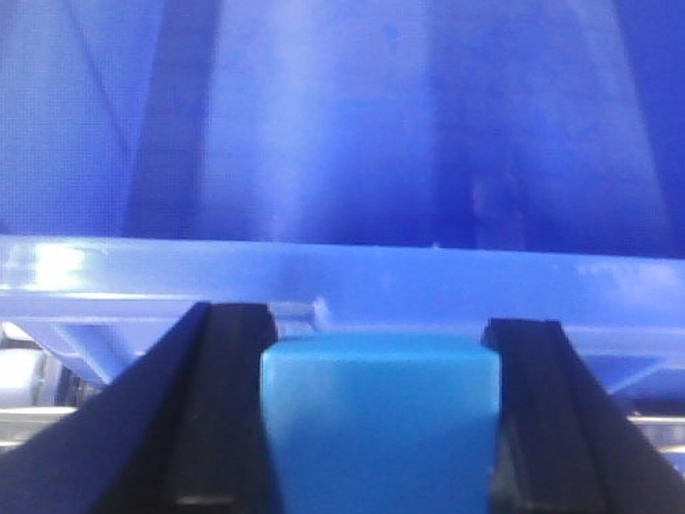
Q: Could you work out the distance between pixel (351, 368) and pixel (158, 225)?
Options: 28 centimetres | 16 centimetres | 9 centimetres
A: 28 centimetres
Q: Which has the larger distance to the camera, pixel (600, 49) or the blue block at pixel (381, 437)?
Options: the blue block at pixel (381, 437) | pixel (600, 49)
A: pixel (600, 49)
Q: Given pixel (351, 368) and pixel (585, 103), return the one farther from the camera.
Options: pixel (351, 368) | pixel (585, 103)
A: pixel (585, 103)
